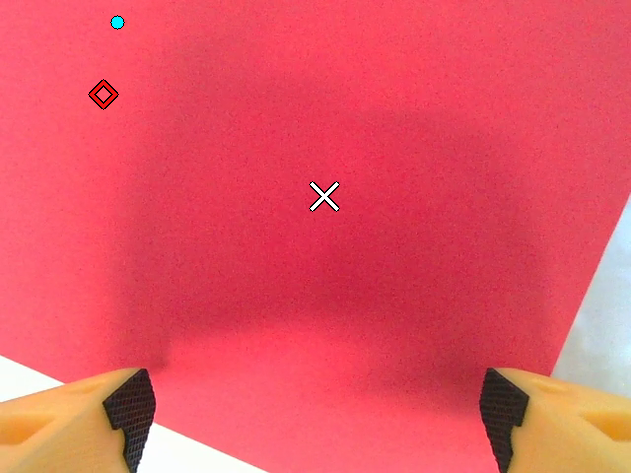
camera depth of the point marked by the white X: 97 mm
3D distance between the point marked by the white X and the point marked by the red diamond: 64 mm
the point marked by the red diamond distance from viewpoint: 101 mm
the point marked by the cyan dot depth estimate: 100 mm
